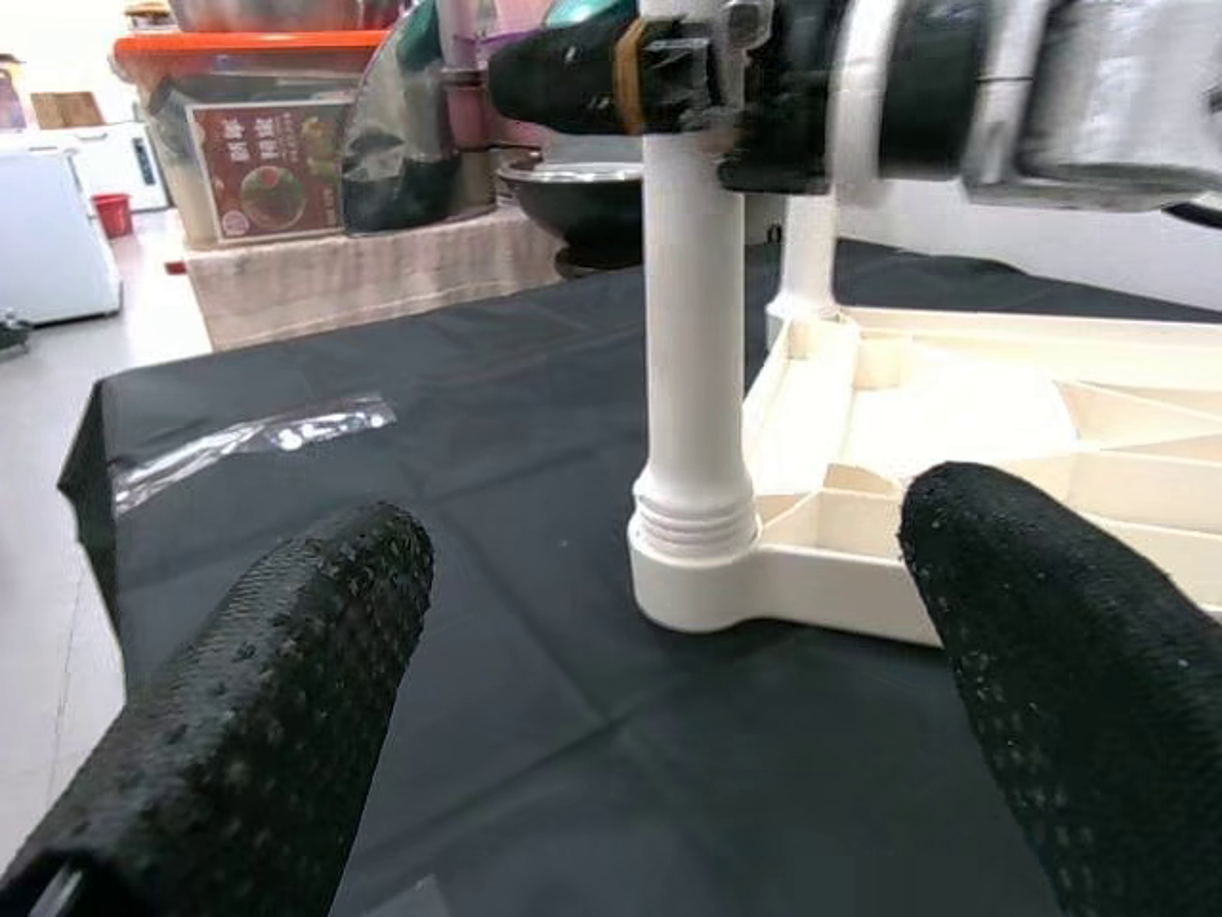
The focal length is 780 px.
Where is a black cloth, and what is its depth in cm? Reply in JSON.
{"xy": [592, 763], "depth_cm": 25.1}
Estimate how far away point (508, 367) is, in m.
0.573
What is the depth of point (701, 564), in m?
0.290
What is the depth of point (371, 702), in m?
0.080
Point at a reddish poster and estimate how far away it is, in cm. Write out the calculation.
Pixel: (270, 153)
Opposite edges: (269, 104), (275, 238)
Size in the image = sqrt((275 - 269)^2 + (238 - 104)^2) = 134 px
Physical size ≈ 17.1 cm
Depth = focal length * physical size / size in the image = 780 * 17.1 / 134 = 99.5 cm
